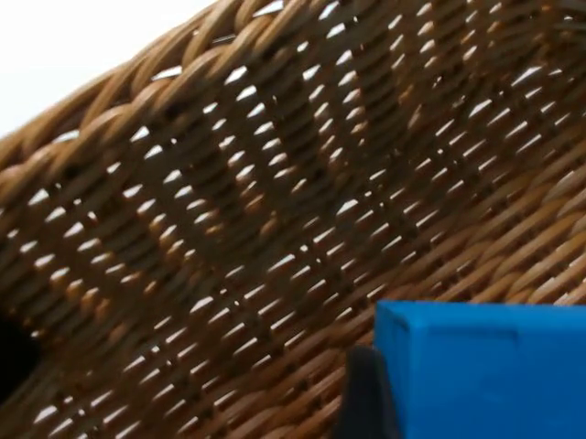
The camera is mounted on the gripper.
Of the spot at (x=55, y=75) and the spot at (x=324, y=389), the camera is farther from the spot at (x=55, y=75).
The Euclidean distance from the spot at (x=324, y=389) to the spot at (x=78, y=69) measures 9.4 in.
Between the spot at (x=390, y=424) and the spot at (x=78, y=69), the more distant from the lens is the spot at (x=78, y=69).
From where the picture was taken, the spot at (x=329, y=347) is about 7.7 in away.
